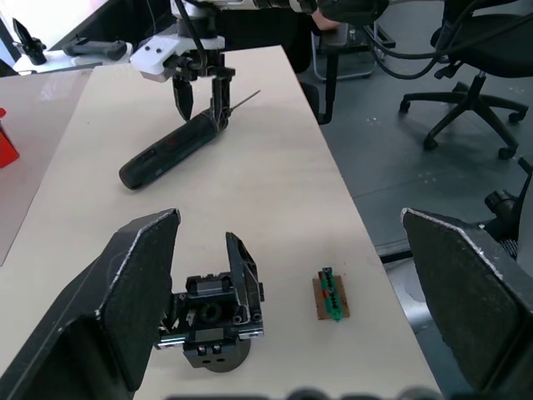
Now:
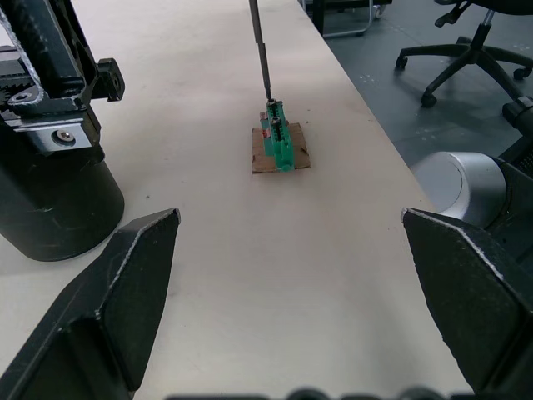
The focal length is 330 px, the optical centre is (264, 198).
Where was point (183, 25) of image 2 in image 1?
[250, 172]
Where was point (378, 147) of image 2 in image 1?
[388, 298]
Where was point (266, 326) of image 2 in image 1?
out of view
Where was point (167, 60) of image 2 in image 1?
[247, 211]
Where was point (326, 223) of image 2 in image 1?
[361, 354]
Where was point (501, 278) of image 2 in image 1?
on the gripper
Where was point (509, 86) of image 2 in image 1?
[503, 132]
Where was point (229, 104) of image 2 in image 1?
[295, 258]
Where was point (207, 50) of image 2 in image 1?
[272, 201]
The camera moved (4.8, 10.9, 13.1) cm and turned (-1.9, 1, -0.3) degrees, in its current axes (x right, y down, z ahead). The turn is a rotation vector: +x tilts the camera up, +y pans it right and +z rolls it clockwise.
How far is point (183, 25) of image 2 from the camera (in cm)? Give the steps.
Match in image 1: (250, 172)
Lens distortion: small
Corrected for the turn = (250, 172) rotated by (1.9, -1, 0.3) degrees = (244, 161)
Disparity in y = 161 - 25 = 136 px
Pixels from centre = 161 - 198 = -37 px
Depth = (focal length * move down - pixels from centre * move ahead) / disparity = (330 * 10.9 - (-37) * 13.1) / 136 = (3597 - (-484.7)) / 136 = 4081.7 / 136 = 30.0 cm
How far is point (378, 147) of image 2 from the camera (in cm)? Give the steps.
Match in image 1: (388, 298)
Lens distortion: small
Corrected for the turn = (388, 298) rotated by (1.9, -1, 0.3) degrees = (380, 286)
Disparity in y = 286 - 147 = 139 px
Pixels from centre = 286 - 198 = 88 px
Depth = (focal length * move down - pixels from centre * move ahead) / disparity = (330 * 10.9 - 88 * 13.1) / 139 = (3597 - 1152.8) / 139 = 2444.2 / 139 = 17.6 cm
